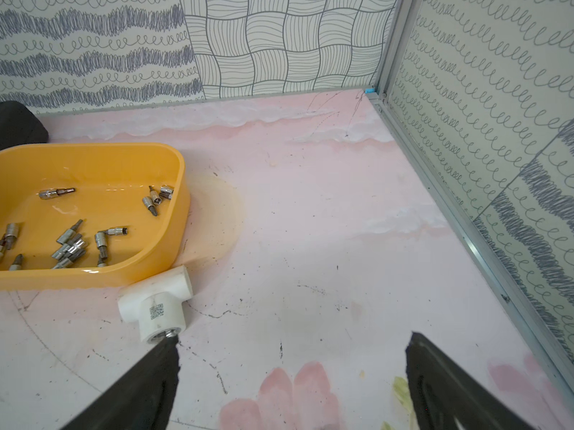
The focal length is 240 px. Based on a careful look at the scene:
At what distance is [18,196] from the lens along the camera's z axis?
0.32 meters

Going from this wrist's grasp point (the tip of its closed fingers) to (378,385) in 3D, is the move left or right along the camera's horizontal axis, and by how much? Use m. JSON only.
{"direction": "right", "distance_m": 0.082}

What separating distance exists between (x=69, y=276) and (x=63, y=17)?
1.322 ft

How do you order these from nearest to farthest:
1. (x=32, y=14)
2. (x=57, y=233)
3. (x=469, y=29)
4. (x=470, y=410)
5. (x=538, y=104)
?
(x=470, y=410) → (x=538, y=104) → (x=57, y=233) → (x=469, y=29) → (x=32, y=14)

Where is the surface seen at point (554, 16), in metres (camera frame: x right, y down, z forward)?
(0.278, -0.193, 0.243)

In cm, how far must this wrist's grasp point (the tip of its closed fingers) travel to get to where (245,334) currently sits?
16.8

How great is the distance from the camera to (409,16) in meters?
0.44

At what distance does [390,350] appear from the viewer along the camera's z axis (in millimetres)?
239

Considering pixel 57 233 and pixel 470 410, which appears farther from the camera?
pixel 57 233

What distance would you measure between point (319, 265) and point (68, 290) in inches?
11.05

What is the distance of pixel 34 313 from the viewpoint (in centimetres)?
25.5

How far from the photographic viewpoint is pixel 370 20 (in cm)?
45.1

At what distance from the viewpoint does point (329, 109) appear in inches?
18.28

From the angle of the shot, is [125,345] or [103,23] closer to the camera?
[125,345]

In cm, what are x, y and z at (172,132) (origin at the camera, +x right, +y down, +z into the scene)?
(-20.0, -13.5, 41.9)

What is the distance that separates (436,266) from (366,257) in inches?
3.31

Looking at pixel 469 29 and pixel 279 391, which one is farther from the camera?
pixel 469 29

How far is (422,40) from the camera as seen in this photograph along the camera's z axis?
1.402 feet

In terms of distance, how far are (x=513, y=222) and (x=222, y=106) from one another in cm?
49.6

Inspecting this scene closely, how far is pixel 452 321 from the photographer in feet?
0.83

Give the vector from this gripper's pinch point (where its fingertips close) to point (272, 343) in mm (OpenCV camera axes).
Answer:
(-16, 70, 145)

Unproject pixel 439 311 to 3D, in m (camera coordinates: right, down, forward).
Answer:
(0.165, 0.097, 0.260)

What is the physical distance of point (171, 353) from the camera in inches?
3.61

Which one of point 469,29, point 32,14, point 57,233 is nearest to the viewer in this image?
point 57,233

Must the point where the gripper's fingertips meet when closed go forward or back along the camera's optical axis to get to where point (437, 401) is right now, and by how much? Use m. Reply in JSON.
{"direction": "back", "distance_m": 0.023}

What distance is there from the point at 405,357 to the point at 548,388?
0.424 feet

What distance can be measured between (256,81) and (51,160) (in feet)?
1.18
